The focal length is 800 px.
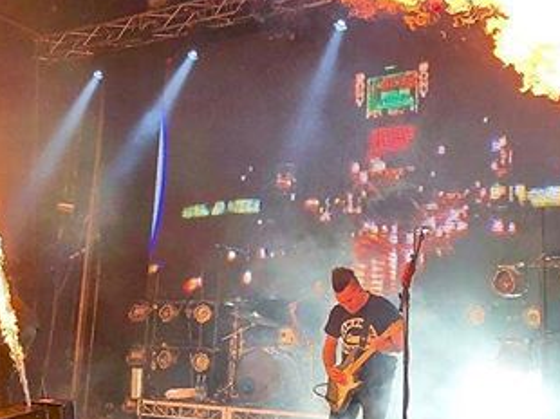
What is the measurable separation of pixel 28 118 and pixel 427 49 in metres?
8.04

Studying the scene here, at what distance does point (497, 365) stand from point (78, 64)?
10.4 m

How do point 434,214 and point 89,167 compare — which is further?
point 89,167

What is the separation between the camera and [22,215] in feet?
51.7

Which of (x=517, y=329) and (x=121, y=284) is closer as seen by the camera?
(x=517, y=329)

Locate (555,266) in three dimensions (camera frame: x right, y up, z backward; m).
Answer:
(3.69, -0.73, -11.68)

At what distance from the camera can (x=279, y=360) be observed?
13.8 meters

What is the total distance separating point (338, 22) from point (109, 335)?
752cm

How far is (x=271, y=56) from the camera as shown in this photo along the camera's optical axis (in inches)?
628

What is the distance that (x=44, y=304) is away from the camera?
52.2 ft

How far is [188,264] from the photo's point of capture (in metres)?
15.9

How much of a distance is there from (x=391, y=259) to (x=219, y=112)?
4831 mm

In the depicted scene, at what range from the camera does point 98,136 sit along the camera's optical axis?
1688 centimetres

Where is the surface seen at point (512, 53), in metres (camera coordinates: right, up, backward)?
(3.17, 2.17, -11.46)

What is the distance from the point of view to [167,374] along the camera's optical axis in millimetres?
14950

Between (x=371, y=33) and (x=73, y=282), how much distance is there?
7661 mm

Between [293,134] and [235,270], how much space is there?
2777 mm

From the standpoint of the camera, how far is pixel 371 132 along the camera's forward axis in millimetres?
14563

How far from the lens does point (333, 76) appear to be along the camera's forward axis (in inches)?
599

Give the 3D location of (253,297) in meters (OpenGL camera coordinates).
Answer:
(-0.49, -1.56, -14.74)

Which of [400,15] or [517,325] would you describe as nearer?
[517,325]
